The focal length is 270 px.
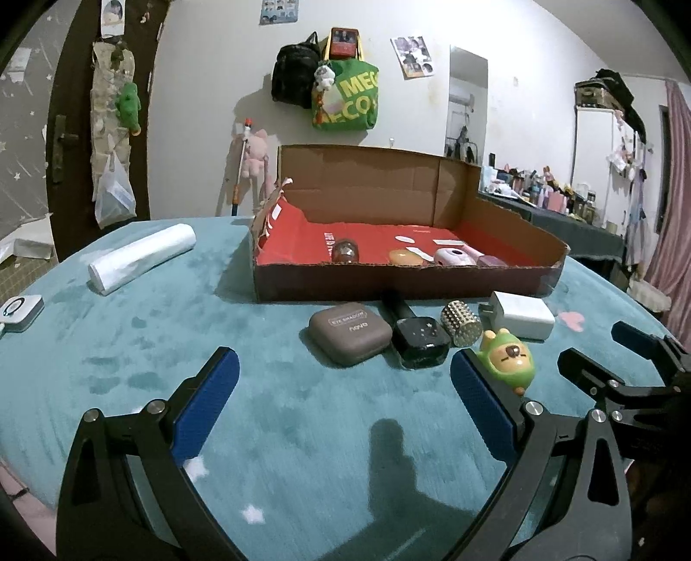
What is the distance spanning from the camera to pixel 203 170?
4.100ft

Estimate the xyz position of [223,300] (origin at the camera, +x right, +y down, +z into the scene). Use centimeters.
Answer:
(-10.7, 2.3, 22.1)

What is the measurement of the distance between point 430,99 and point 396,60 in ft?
0.983

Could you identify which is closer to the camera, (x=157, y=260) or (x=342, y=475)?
(x=342, y=475)

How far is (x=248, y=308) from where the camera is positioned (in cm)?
21.4

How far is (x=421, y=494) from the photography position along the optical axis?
0.282ft

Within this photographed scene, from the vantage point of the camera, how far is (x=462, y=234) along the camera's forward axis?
462 mm

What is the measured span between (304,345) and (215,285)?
125mm

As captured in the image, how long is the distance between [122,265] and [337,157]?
35.8 centimetres

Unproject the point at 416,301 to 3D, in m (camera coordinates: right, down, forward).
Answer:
(0.069, 0.025, 0.244)

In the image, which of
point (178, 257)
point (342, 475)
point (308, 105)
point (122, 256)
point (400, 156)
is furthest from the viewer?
point (308, 105)

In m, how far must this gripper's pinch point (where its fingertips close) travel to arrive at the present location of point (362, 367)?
0.044

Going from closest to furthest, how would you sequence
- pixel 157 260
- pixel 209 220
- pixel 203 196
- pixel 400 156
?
pixel 157 260
pixel 400 156
pixel 209 220
pixel 203 196

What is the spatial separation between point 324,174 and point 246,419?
395 mm

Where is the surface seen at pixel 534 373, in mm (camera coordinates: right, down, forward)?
(118, 60, 125)

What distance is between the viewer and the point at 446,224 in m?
0.488

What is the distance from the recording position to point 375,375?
6.26 inches

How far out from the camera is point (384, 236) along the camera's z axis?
1.354ft

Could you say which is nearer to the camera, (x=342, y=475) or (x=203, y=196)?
(x=342, y=475)

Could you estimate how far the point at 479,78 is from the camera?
117.4 cm

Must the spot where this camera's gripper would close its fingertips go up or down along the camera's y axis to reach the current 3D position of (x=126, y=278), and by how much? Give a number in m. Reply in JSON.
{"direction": "up", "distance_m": 0.031}

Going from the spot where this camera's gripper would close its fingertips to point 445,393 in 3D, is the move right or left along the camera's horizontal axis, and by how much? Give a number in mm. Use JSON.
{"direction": "right", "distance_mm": 64}

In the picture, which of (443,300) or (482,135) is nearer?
(443,300)

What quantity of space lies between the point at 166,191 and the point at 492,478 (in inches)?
67.61

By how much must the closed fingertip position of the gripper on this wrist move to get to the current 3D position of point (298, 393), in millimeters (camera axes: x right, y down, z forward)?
(-26, 33, 11)

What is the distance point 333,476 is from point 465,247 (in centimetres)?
33.8

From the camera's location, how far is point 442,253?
30.0cm
